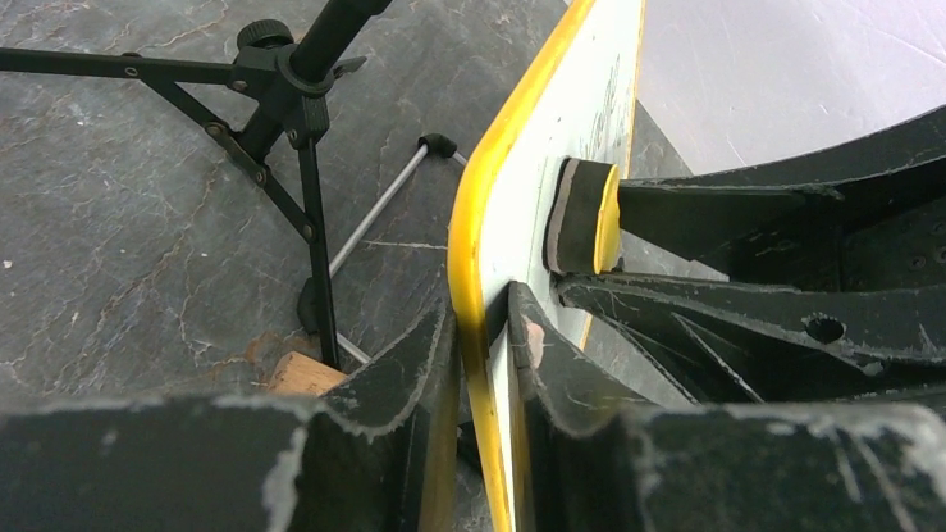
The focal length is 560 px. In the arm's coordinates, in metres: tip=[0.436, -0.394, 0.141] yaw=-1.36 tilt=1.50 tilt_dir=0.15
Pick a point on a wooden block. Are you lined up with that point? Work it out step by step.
Wooden block: pixel (302, 376)
Going straight down, the gripper lands at: (482, 296)
Gap right in the picture ≈ -0.008 m
Gap up in the picture ≈ 0.008 m (measured parallel to the ground, though from here the point appears below the landing spot)
Picture right, in the arm's axes = (cos(yaw), sin(yaw)) = (cos(-1.36), sin(-1.36)) = (0.209, -0.978)
Picture up, in the arm's axes = (-sin(yaw), cos(yaw)) = (0.978, 0.209)
Move = gap right · picture right + gap up · picture up = -0.008 · (0.209, -0.978) + 0.008 · (0.978, 0.209) = (0.006, 0.009) m
Goal = tip + move = (0.436, -0.394) + (0.006, 0.009) = (0.442, -0.385) m
Distance to move = √(0.006² + 0.009²) = 0.011 m
Lined up (within 0.02 m)? 0.011 < 0.02, so yes
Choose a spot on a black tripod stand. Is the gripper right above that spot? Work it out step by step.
Black tripod stand: pixel (283, 72)
Going straight down, the gripper lands at: (482, 296)
Gap right in the picture ≈ -0.056 m
Gap up in the picture ≈ 0.096 m
Picture right, in the arm's axes = (cos(yaw), sin(yaw)) = (cos(-1.36), sin(-1.36)) = (0.209, -0.978)
Picture up, in the arm's axes = (-sin(yaw), cos(yaw)) = (0.978, 0.209)
Move = gap right · picture right + gap up · picture up = -0.056 · (0.209, -0.978) + 0.096 · (0.978, 0.209) = (0.082, 0.075) m
Goal = tip + move = (0.436, -0.394) + (0.082, 0.075) = (0.518, -0.319) m
Distance to move = √(0.082² + 0.075²) = 0.111 m
Lined up (within 0.02 m)? 0.111 ≥ 0.02, so no
